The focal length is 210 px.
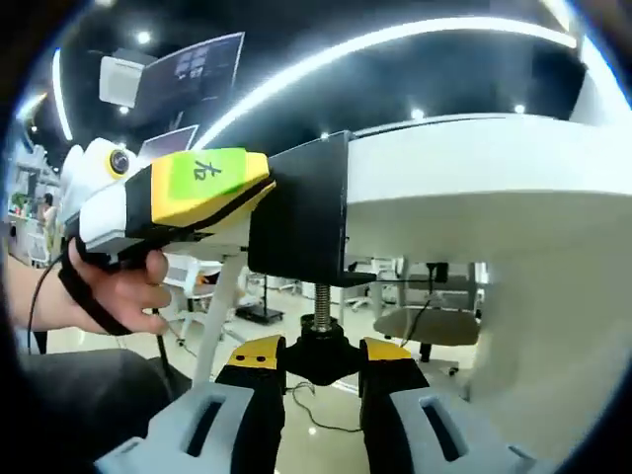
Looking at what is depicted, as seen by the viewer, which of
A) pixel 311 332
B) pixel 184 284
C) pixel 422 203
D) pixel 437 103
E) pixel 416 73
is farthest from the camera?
pixel 437 103

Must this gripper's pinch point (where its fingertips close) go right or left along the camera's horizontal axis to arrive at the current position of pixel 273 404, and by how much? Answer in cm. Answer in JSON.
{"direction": "left", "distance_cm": 2.9}

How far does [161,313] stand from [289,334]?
102.3 centimetres

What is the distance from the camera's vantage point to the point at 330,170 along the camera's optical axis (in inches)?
2.76

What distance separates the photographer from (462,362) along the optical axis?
833 millimetres

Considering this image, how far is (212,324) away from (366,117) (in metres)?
3.31

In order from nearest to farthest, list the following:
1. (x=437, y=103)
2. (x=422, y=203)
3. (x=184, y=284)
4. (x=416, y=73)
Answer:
(x=422, y=203), (x=184, y=284), (x=416, y=73), (x=437, y=103)

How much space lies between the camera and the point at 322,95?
244.6 centimetres

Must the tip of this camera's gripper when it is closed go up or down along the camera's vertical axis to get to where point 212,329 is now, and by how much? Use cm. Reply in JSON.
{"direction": "down", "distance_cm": 22.7}

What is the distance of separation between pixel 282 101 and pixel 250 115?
0.63 meters

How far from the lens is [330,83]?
222.1 centimetres

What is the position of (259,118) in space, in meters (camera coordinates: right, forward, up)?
(-1.071, 2.890, 1.954)

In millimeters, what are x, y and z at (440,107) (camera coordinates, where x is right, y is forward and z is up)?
(1749, 2318, 1959)

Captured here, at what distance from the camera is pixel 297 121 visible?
304.5cm

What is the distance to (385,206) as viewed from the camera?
0.223 feet

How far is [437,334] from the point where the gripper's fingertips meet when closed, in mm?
751

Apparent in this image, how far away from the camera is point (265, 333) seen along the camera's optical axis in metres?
1.39

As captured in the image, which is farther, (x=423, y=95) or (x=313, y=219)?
(x=423, y=95)

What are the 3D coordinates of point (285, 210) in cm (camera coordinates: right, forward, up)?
(-1.5, 8.0, 1.0)

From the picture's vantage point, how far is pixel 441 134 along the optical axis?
0.05 m

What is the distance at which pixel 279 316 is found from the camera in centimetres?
169.3

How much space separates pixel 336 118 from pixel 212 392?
11.402ft

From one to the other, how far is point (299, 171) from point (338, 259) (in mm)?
37

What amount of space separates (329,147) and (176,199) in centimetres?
6.0

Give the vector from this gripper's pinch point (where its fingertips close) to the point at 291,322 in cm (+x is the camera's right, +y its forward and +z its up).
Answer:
(-29.0, 152.6, -67.0)

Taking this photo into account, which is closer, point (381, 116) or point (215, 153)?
point (215, 153)

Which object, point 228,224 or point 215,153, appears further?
point 228,224
